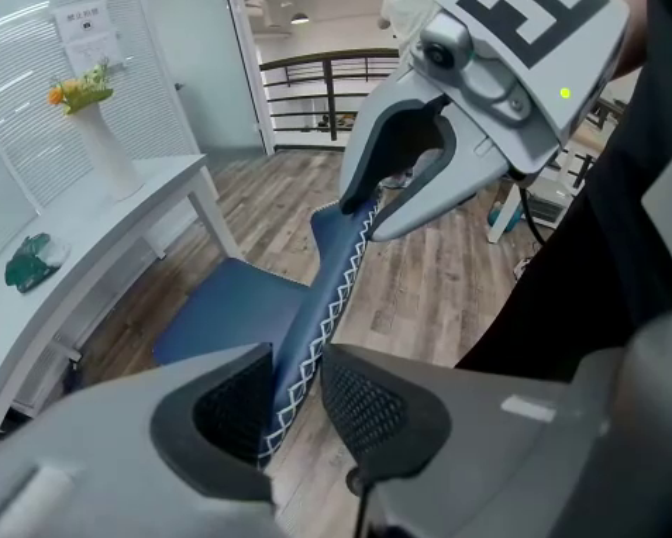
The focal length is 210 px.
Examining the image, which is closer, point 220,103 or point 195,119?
point 195,119

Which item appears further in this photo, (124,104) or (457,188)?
(124,104)

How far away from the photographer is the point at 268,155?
2124mm

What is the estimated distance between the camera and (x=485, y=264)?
113.2 cm

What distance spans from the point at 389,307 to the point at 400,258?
1.018 ft

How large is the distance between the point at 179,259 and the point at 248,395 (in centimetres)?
155.2

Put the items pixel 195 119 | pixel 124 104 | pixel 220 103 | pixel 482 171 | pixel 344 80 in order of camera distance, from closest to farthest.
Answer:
pixel 482 171 < pixel 124 104 < pixel 195 119 < pixel 220 103 < pixel 344 80

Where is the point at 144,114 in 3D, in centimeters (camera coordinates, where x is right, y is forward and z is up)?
(-118.3, 77.7, 97.0)

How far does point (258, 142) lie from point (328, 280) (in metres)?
2.568

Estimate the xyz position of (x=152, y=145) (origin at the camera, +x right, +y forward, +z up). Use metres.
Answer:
(-1.191, 0.923, 0.806)

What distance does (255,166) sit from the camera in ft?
6.434

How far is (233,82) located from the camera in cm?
141.3

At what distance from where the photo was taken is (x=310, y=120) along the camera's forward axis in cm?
217.4

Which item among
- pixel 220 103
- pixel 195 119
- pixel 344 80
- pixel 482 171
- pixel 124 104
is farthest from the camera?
pixel 344 80

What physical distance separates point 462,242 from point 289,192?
131.1cm

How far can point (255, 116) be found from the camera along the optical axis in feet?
5.993

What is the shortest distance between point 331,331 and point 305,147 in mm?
2453

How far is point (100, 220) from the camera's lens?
0.952ft

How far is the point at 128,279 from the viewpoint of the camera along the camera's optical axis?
40.97 inches

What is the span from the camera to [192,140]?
119.8cm

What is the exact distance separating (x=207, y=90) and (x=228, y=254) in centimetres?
174.4

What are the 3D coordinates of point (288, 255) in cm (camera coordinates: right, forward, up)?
(-28.1, 122.2, 7.7)

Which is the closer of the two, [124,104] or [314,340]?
[314,340]
